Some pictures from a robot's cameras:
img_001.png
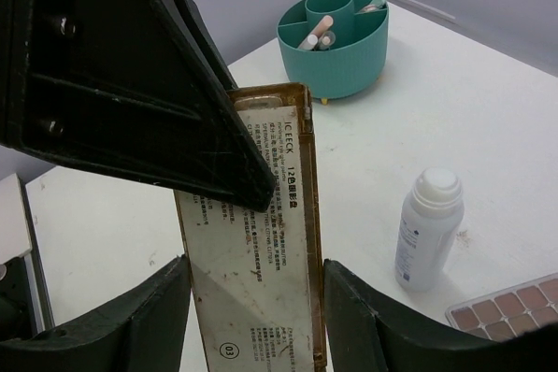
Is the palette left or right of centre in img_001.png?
right
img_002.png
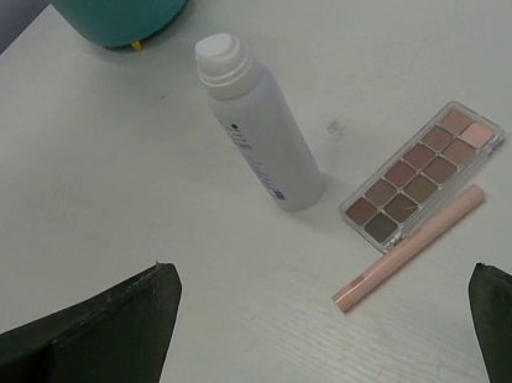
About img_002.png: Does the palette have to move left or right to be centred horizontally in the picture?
left
